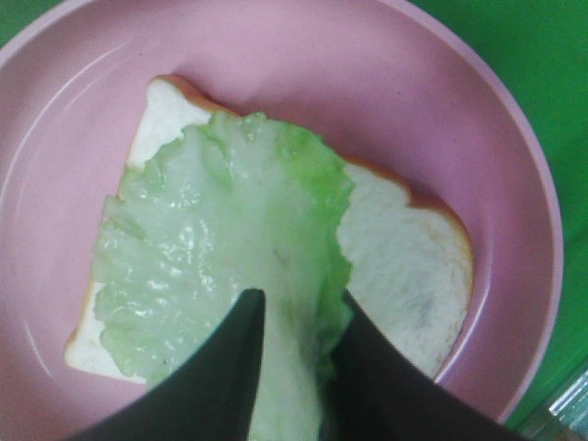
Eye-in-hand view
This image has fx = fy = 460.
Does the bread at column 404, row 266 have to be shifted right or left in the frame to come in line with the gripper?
left
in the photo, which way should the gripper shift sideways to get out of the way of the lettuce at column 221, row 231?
right
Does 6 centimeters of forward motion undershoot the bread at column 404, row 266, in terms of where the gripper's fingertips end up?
no
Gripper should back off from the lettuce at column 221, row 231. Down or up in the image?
down
